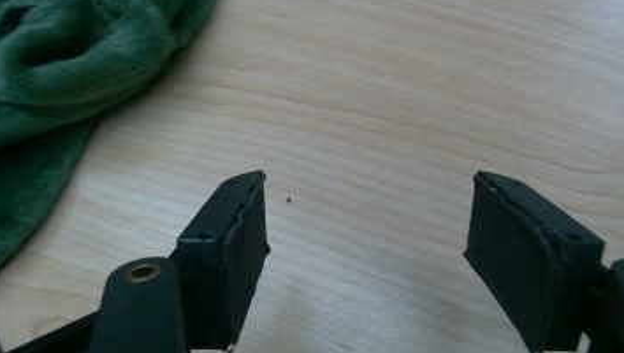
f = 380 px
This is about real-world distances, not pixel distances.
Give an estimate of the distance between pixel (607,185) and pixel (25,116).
22.2 centimeters
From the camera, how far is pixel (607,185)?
13.7 centimeters
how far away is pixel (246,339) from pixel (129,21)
13.1 centimeters
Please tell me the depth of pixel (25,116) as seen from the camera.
15.1 centimeters
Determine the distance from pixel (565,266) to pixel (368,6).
18.2 centimeters
